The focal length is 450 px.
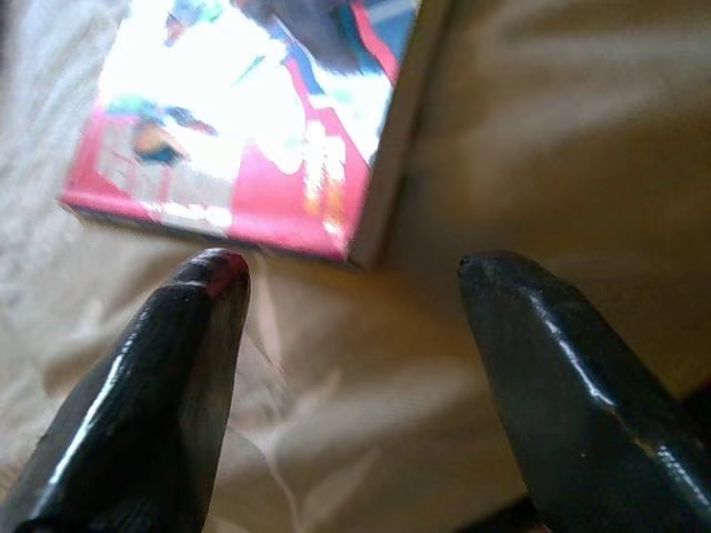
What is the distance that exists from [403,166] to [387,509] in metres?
0.095

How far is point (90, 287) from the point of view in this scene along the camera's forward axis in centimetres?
19.1

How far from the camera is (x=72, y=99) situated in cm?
31.7

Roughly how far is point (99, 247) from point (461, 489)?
0.176 metres

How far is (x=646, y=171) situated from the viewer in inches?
3.72

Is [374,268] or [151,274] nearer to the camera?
[374,268]

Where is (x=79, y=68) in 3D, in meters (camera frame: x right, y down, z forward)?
(-0.207, -0.152, 0.334)

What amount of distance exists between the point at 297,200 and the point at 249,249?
29mm

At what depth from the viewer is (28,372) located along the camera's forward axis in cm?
20.6

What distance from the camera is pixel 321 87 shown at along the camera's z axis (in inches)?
4.94

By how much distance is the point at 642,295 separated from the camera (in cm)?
9.6

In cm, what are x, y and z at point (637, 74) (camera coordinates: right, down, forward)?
(6.2, -4.2, 9.5)

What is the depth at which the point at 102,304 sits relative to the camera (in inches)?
7.09

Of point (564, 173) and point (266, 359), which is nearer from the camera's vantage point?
point (564, 173)

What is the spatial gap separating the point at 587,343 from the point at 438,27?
0.094 m

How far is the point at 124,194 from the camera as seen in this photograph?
0.181m

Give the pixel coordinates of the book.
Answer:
(261, 121)

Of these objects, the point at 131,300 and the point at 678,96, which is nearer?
the point at 678,96
